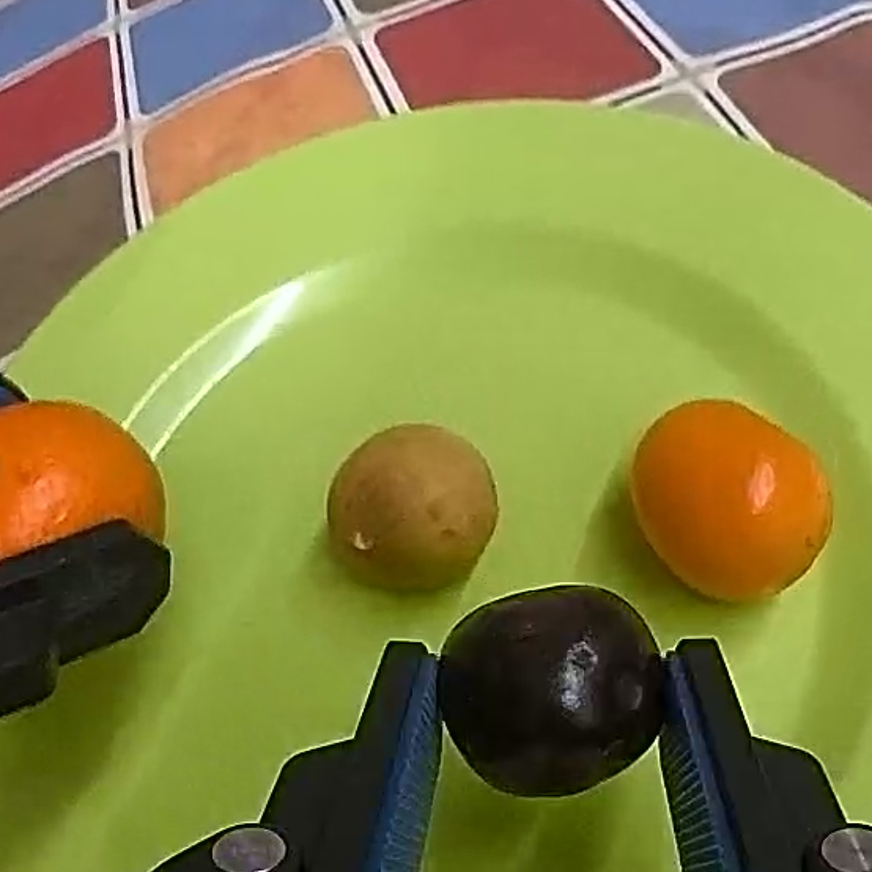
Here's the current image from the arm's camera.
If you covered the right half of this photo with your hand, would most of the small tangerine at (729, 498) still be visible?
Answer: No.
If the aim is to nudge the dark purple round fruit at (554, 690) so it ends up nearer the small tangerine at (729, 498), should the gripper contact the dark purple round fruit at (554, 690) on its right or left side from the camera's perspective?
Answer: Left.
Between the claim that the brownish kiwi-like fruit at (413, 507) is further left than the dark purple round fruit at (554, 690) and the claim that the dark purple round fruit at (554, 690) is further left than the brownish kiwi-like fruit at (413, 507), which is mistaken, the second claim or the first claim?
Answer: The second claim.
